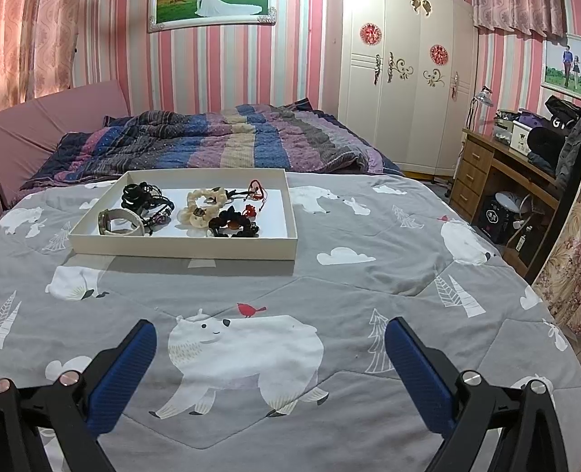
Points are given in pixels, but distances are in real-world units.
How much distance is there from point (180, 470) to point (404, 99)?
2.899 meters

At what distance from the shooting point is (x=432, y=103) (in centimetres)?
235.0

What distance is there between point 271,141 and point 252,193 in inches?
46.14

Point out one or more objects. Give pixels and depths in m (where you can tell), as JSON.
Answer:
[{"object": "cream scrunchie", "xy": [203, 208], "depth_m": 0.439}, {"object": "shallow white tray", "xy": [182, 250], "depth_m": 0.337}, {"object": "red cord", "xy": [257, 192]}, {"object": "beige watch-like band", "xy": [119, 221]}, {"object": "black scrunchie", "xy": [234, 226], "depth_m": 0.408}, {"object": "white wardrobe", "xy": [404, 77], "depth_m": 2.195}]

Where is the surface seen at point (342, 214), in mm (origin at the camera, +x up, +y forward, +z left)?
(37, 470, -89)

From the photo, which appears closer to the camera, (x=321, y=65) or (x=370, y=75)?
(x=370, y=75)

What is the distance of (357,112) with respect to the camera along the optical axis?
2365 mm

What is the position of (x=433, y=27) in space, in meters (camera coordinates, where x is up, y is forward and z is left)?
(2.036, 1.900, -1.455)

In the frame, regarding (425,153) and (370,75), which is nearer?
(370,75)

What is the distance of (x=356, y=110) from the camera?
7.722 feet

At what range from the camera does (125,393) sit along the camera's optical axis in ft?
0.206

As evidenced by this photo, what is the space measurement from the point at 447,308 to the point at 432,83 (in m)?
2.811

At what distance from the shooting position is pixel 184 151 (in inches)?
54.67

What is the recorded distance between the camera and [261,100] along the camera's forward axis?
2.758 meters

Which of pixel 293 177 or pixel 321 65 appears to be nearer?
pixel 293 177

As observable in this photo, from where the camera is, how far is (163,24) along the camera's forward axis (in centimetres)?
207.0

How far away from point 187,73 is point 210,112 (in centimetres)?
51.9

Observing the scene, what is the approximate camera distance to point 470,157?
2.009 metres
